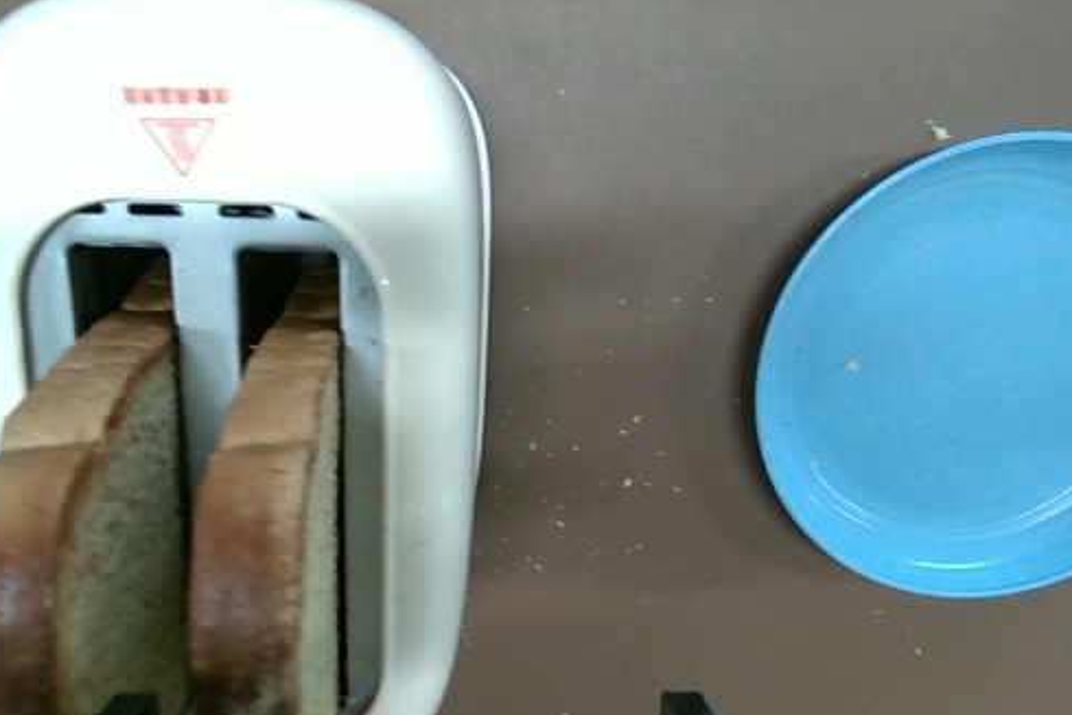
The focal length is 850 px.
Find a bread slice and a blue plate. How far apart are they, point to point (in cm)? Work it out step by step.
Bread slice: at (268, 495), depth ≈ 14.9 cm
Blue plate: at (957, 374), depth ≈ 36.3 cm
Gap in the image plane ≈ 24.8 cm
Depth gap = 36.3 - 14.9 = 21.4 cm
Distance = sqrt(gap in the image plane^2 + depth gap^2) = sqrt(24.8^2 + 21.4^2) = 32.8 cm
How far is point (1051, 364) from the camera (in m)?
0.36
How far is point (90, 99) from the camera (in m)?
0.19
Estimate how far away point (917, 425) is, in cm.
36.9
